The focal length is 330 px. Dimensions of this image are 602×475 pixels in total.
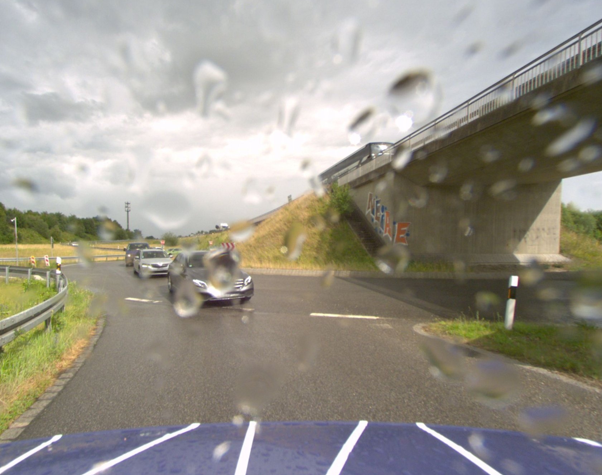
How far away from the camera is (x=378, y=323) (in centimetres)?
756

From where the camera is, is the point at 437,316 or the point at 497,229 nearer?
the point at 437,316

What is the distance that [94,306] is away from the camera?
7819mm

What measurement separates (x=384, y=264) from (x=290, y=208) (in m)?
15.2

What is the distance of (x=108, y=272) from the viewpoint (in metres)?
18.8

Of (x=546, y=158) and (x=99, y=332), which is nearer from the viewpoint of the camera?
(x=99, y=332)

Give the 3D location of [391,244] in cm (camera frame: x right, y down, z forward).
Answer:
(546, 53, 2160)

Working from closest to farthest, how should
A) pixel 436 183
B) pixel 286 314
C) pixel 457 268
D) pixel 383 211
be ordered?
pixel 286 314
pixel 457 268
pixel 436 183
pixel 383 211

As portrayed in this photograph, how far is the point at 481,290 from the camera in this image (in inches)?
491

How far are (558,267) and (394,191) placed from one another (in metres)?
10.6

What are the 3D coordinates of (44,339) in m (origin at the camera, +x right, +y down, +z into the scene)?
(-4.51, 1.78, 5.02)

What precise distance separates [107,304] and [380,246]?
55.1ft

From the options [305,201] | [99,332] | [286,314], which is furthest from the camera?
[305,201]

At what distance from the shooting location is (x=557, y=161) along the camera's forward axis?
16.4 m

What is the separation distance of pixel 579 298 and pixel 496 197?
42.8 ft

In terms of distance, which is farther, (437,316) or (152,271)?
(152,271)

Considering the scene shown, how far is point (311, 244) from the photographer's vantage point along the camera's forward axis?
22235 mm

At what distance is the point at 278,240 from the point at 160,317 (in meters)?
16.7

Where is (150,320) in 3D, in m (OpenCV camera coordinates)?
(-3.64, 1.99, 7.27)

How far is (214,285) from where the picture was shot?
8.22 meters

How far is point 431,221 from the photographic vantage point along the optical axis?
21966 millimetres

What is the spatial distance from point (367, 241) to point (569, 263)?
1226 centimetres

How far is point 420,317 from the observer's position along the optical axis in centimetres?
830
